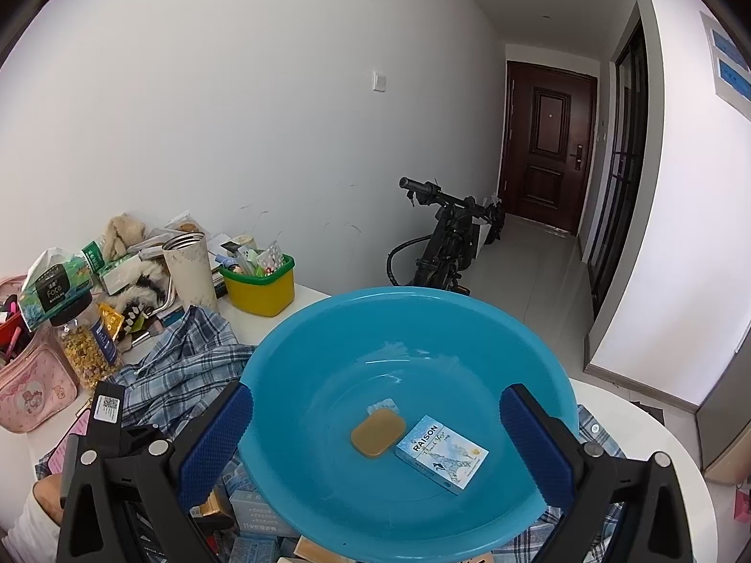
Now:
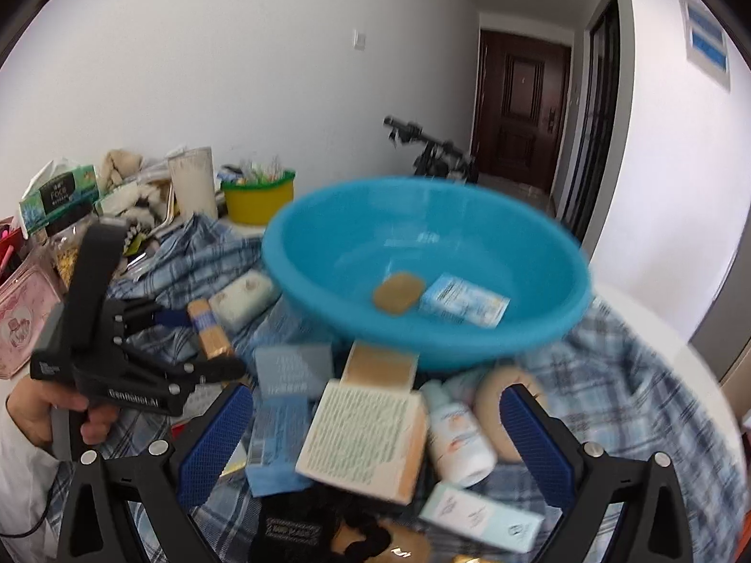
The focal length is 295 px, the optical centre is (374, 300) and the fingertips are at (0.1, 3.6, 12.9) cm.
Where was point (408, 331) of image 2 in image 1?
[343, 543]
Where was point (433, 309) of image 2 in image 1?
[407, 458]
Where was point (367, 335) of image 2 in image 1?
[311, 538]
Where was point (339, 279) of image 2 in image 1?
[318, 411]
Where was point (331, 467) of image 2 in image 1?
out of view
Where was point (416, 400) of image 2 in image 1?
out of view
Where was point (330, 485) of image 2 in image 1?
out of view
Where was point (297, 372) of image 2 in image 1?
[268, 519]
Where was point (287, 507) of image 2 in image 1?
out of view
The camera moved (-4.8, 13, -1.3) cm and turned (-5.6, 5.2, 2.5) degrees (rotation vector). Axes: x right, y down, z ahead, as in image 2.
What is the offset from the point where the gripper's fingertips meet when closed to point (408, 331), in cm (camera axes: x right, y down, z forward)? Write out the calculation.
Match in image 1: (343, 543)
Lens distortion: too large to triangulate
Estimated depth: about 17.0 cm
Right of the camera = (x - centre x) * depth / focal length = (408 - 374) * 17.0 / 295 = 2.0 cm
Down from the camera = (y - centre y) * depth / focal length = (331 - 300) * 17.0 / 295 = 1.8 cm
From the fingertips = (right, down, depth) - fingertips = (2.0, 1.8, 17.0) - (0.1, 3.6, 12.9) = (1.9, -1.8, 4.1) cm
Between the fingers? no
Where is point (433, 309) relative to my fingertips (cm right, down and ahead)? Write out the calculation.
Match in image 1: (407, 458)
Lens distortion: too large to triangulate
Estimated depth: about 31.4 cm
Right of the camera = (x - centre x) * depth / focal length = (433 - 374) * 31.4 / 295 = 6.3 cm
Down from the camera = (y - centre y) * depth / focal length = (309 - 300) * 31.4 / 295 = 1.0 cm
From the fingertips = (right, down, depth) - fingertips = (6.3, 1.0, 31.4) - (0.1, 3.6, 12.9) = (6.2, -2.6, 18.5) cm
Between the fingers? no
